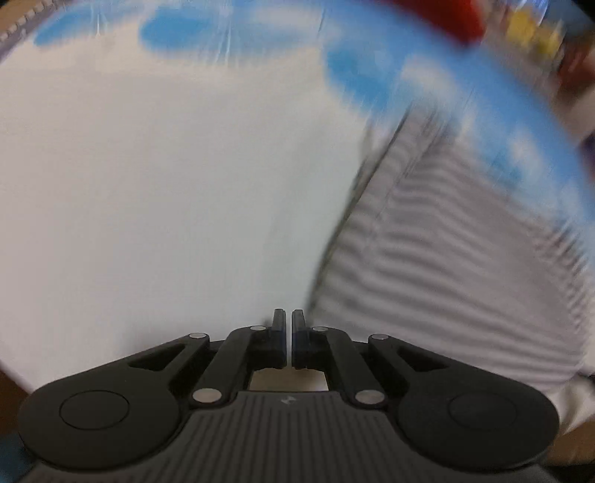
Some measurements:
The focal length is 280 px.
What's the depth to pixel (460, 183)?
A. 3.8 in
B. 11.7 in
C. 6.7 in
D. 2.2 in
B. 11.7 in
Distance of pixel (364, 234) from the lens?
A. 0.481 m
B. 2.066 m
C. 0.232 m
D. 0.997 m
C. 0.232 m
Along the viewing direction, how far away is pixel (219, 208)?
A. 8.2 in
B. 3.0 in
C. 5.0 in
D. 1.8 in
A. 8.2 in
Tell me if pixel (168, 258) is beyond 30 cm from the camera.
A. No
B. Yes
A. No
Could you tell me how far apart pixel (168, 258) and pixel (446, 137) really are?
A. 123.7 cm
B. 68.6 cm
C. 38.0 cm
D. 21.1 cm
C. 38.0 cm
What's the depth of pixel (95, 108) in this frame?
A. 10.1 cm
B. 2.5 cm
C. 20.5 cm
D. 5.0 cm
C. 20.5 cm
